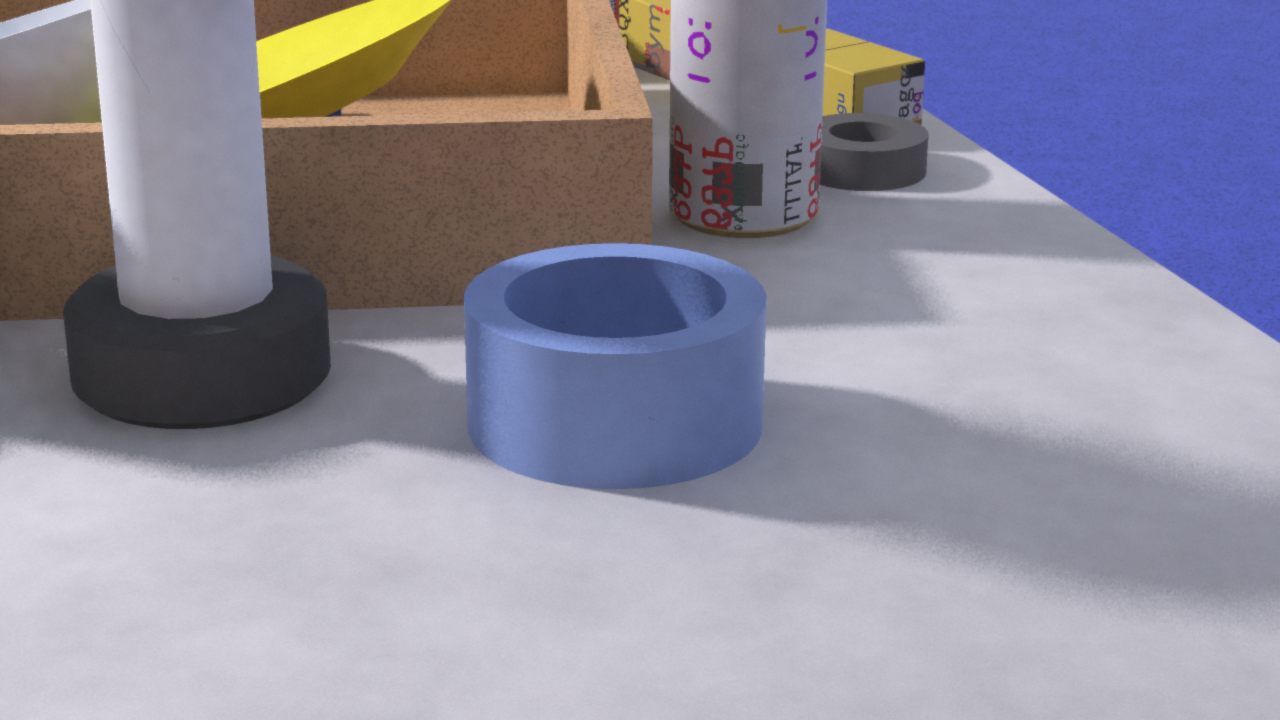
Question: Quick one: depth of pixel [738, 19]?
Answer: 35.4 in from the camera.

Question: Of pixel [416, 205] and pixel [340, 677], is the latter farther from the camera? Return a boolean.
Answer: false

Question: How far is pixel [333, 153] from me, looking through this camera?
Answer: Looks like 33.0 in.

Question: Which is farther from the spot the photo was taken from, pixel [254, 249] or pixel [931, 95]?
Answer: Probably pixel [931, 95].

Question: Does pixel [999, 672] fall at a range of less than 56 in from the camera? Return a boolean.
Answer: true

